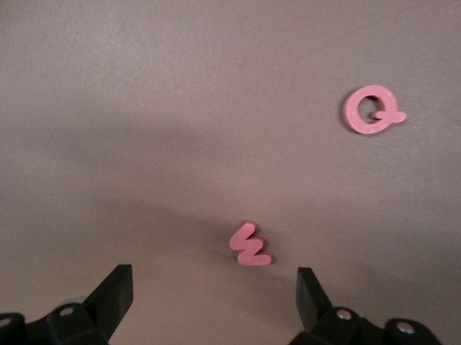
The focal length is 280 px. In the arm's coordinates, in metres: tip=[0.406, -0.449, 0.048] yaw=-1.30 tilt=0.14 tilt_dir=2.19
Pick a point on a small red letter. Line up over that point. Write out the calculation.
Small red letter: pixel (249, 246)
Where the gripper would land: (229, 244)
Gap right in the picture ≈ 0.016 m
Gap up in the picture ≈ 0.002 m
Picture right, in the arm's axes = (cos(yaw), sin(yaw)) = (cos(-1.30), sin(-1.30)) = (0.267, -0.964)
Picture up, in the arm's axes = (-sin(yaw), cos(yaw)) = (0.964, 0.267)
Move = gap right × picture right + gap up × picture up = 0.016 × (0.267, -0.964) + 0.002 × (0.964, 0.267) = (0.006, -0.015) m
New position = tip + move = (0.406, -0.449) + (0.006, -0.015) = (0.412, -0.464) m
Distance to move = √(0.006² + (-0.015)²) = 0.016 m
Lined up before the move (within 0.02 m)? 0.016 < 0.02, so yes
